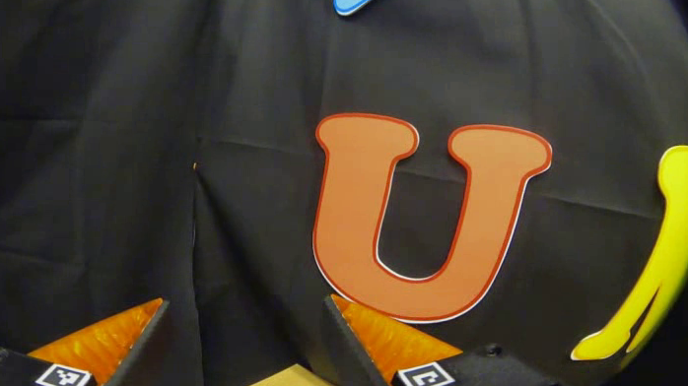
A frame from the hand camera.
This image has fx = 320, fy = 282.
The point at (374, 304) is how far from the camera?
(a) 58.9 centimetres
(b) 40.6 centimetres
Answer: (b)
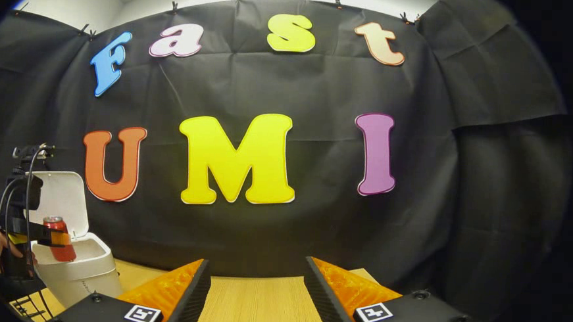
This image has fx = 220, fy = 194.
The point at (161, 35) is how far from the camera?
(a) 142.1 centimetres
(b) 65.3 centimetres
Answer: (b)
